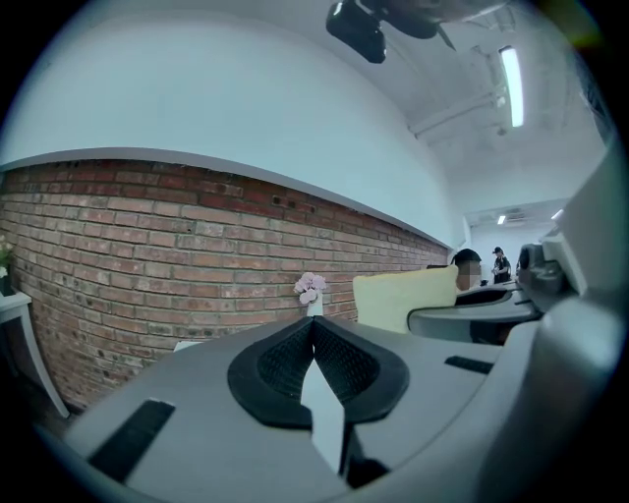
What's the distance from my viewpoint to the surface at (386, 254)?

106.1 centimetres

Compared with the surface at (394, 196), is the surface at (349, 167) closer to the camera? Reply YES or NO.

YES

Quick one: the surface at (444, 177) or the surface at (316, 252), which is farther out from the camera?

the surface at (444, 177)

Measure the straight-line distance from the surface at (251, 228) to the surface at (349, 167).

56.5 centimetres

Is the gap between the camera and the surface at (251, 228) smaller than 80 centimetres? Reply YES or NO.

YES

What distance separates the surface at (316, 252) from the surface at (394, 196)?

68.6 centimetres

